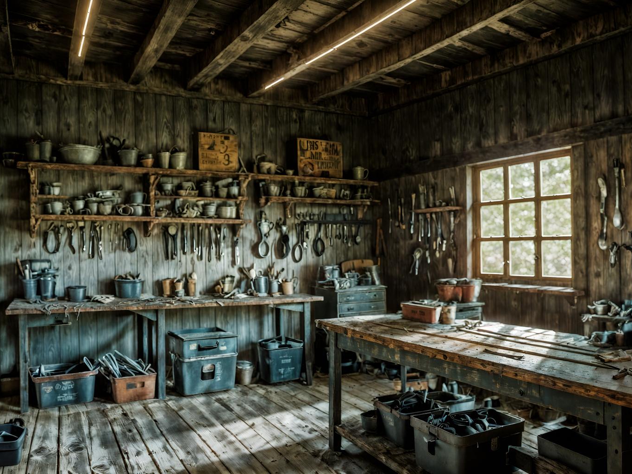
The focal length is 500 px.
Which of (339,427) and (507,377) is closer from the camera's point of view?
(507,377)

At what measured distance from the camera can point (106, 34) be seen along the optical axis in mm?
4505

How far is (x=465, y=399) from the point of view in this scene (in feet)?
11.7

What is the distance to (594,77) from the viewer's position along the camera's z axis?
4195 mm

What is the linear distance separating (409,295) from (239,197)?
7.69ft

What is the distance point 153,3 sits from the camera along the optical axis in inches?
156

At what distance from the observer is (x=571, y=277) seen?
14.7ft

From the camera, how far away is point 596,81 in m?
4.18

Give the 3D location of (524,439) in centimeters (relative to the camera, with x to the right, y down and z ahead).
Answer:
(152, 147, 363)

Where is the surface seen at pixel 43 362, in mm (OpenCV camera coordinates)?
(-2700, 1247, 4961)

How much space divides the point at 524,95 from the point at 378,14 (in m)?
1.88

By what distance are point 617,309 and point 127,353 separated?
4.60 metres

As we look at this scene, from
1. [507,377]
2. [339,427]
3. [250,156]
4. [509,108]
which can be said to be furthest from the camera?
[250,156]

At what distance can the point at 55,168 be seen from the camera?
480 centimetres

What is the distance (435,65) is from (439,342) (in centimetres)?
350

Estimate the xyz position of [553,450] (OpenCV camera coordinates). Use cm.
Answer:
(119, 107, 251)

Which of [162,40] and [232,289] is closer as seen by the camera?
[162,40]

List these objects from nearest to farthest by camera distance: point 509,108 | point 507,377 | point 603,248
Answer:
point 507,377 < point 603,248 < point 509,108

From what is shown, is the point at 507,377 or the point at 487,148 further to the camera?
the point at 487,148

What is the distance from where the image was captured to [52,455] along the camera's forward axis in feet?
11.2

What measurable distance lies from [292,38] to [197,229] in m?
2.29

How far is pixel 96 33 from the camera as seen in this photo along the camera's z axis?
447cm

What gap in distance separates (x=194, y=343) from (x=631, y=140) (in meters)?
4.15
